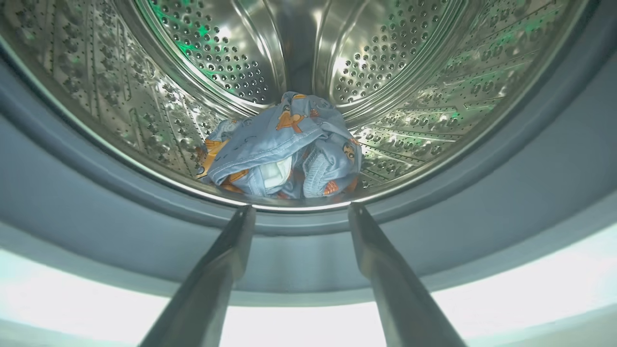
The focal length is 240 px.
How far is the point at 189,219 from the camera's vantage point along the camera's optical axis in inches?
7.12

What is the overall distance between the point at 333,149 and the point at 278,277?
4.68 inches

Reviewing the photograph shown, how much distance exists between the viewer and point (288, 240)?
18.6 cm

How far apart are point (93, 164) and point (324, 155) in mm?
173

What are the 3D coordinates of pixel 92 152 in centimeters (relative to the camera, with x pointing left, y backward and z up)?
(15.0, -15.6, 1.2)

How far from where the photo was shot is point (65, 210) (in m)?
0.12

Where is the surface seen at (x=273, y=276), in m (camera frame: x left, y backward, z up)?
(0.026, -0.164, -0.075)

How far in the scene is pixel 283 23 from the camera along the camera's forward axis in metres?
0.31

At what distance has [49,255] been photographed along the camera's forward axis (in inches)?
4.21

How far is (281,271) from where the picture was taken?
0.17 meters

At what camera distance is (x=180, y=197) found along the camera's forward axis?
19.0cm

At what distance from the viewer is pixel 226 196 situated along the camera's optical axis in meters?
0.21

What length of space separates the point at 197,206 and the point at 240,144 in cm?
8.2

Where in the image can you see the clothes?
[284, 145]
